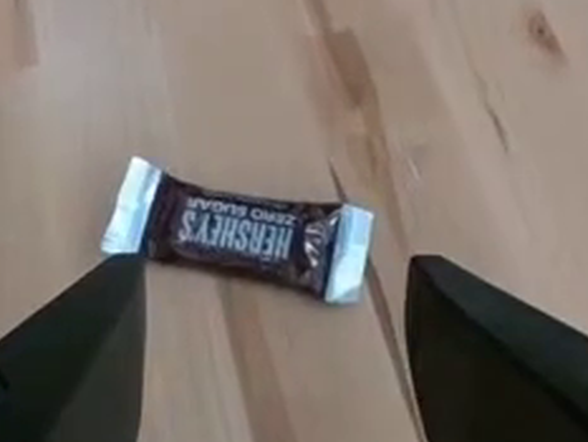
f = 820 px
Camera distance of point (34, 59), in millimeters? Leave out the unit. 283
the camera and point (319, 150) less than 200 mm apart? no
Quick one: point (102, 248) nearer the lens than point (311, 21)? yes
